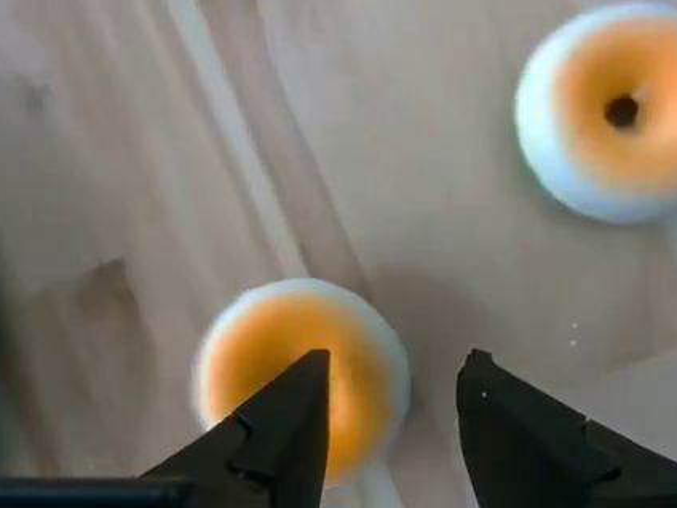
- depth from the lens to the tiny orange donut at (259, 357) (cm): 12
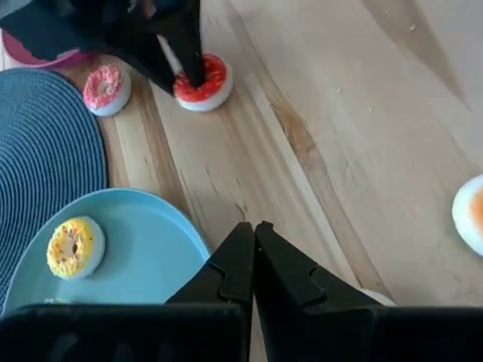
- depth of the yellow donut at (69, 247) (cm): 25
